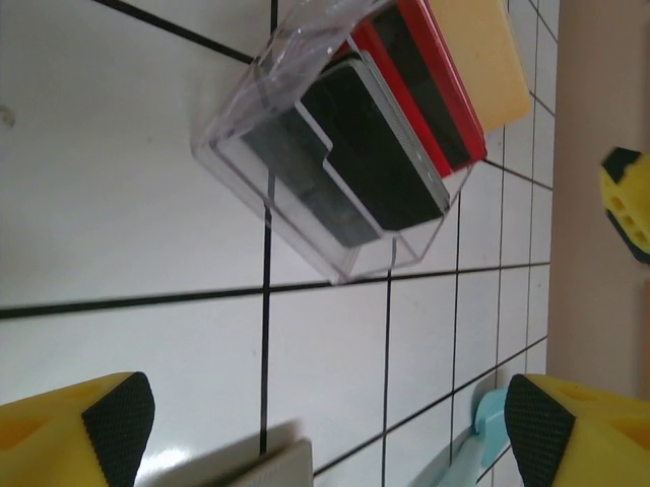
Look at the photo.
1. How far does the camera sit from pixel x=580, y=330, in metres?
About 0.566 metres.
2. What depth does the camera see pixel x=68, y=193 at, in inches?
Around 4.9 inches.
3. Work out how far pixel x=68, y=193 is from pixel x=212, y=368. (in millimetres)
approx 85 millimetres
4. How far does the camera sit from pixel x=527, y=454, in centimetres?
Approximately 8.3 centimetres.
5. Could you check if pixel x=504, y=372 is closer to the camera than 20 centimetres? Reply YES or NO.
NO
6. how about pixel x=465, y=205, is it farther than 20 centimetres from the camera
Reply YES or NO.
YES
